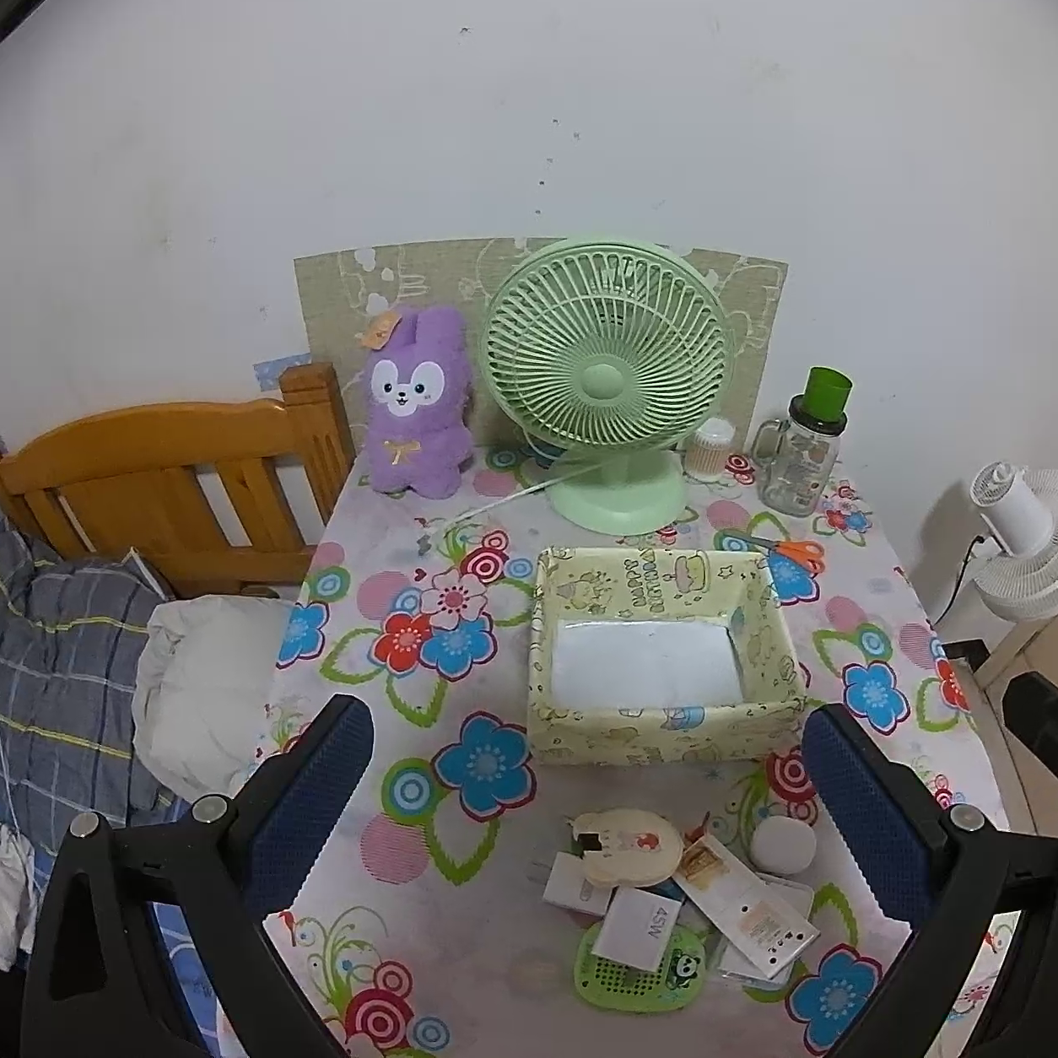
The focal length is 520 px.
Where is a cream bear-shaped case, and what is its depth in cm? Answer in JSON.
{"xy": [634, 848], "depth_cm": 32.7}
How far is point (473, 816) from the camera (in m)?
0.363
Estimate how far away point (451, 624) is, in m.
0.492
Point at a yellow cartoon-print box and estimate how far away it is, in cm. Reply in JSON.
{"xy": [663, 734], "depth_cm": 34.6}
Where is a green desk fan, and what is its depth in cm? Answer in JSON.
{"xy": [608, 384], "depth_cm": 40.9}
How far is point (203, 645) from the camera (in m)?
0.503
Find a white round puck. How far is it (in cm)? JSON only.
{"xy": [783, 844], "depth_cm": 33.7}
